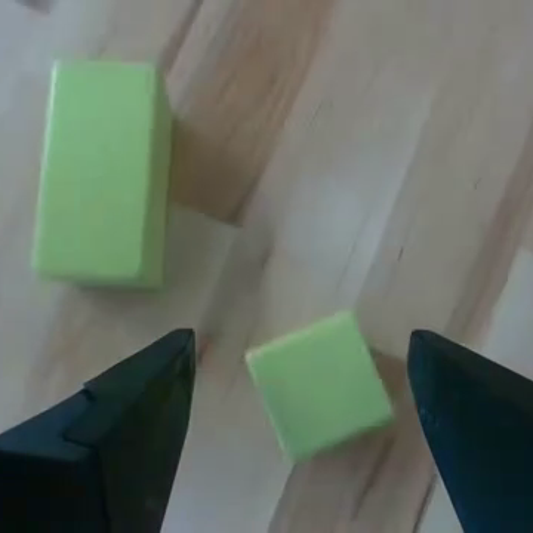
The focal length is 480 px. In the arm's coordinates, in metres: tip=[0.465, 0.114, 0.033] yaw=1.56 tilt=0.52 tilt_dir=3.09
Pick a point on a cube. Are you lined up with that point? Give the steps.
Cube: pixel (317, 384)
Spot straight below the gripper: (307, 354)
Gap right in the image ≈ 0.003 m
Gap up in the image ≈ -0.007 m
Image right, in the arm's axes = (cos(yaw), sin(yaw)) = (cos(1.56), sin(1.56)) = (0.011, 1.000)
Image up, in the arm's axes = (-sin(yaw), cos(yaw)) = (-1.000, 0.011)
Move = gap right × image right + gap up × image up = 0.003 × (0.011, 1.000) + (-0.007) × (-1.000, 0.011) = (0.007, 0.003) m
Target = tip + move = (0.465, 0.114) + (0.007, 0.003) = (0.472, 0.117) m
Length of the move = √(0.007² + 0.003²) = 0.008 m
Lined up (within 0.02 m)? 0.008 < 0.02, so yes
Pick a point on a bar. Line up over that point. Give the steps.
Bar: pixel (99, 171)
Spot straight below the gripper: (307, 354)
Gap right in the image ≈ -0.054 m
Gap up in the image ≈ 0.047 m
Image right, in the arm's axes = (cos(yaw), sin(yaw)) = (cos(1.56), sin(1.56)) = (0.011, 1.000)
Image up, in the arm's axes = (-sin(yaw), cos(yaw)) = (-1.000, 0.011)
Move = gap right × image right + gap up × image up = -0.054 × (0.011, 1.000) + 0.047 × (-1.000, 0.011) = (-0.048, -0.053) m
Target = tip + move = (0.465, 0.114) + (-0.048, -0.053) = (0.417, 0.061) m
Length of the move = √((-0.048)² + (-0.053)²) = 0.072 m
Lined up already (within 0.02 m)? 0.072 ≥ 0.02, so no
